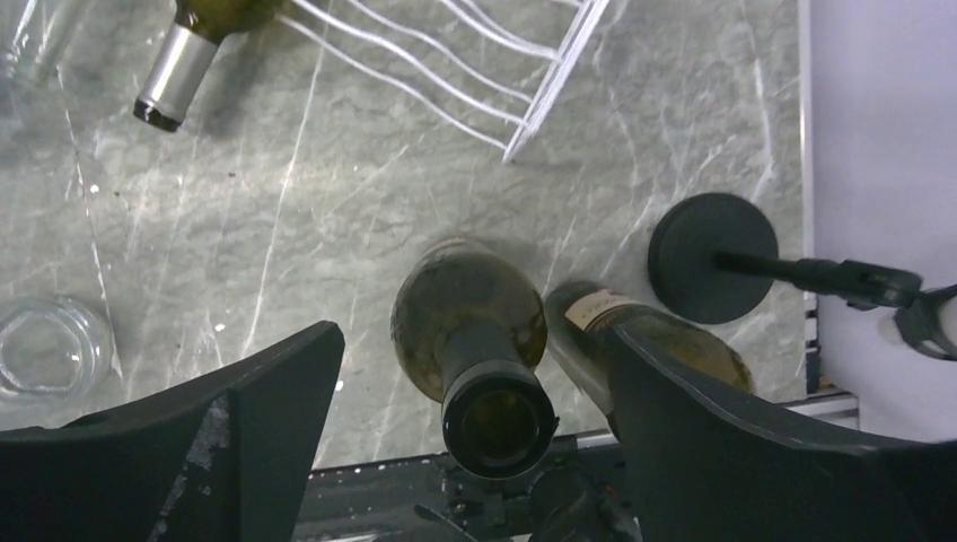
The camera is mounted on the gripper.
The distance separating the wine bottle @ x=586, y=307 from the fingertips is 195 millimeters.
